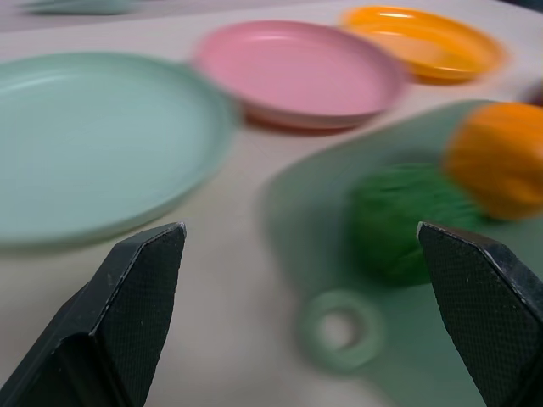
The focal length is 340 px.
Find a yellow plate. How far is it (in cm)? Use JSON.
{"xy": [444, 50], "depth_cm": 42.4}
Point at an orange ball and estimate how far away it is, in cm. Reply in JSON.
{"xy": [495, 153], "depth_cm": 17.9}
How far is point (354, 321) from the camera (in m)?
0.153
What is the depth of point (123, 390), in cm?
6.3
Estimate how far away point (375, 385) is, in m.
0.135
